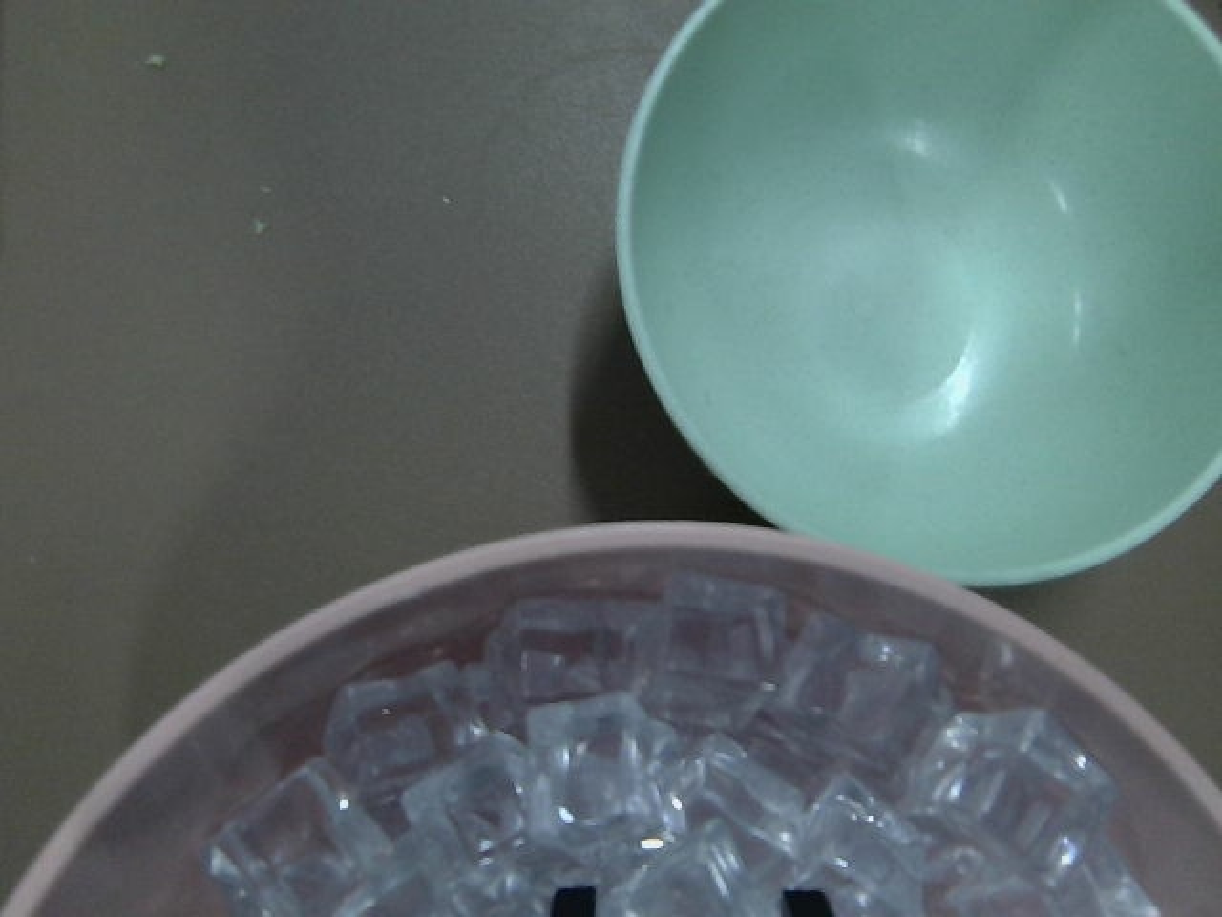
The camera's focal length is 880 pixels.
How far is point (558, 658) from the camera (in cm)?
16.3
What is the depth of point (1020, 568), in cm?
16.7
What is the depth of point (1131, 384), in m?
0.196
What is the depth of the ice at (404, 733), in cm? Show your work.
Actual span ≈ 2.2 cm
Endpoints: (348, 685), (439, 763)
Span in the image = √((439 − 348)² + (763 − 685)²) = 120 px
Depth = focal length × actual span / span in the image = 880 × 2.2 / 120 = 16.1 cm
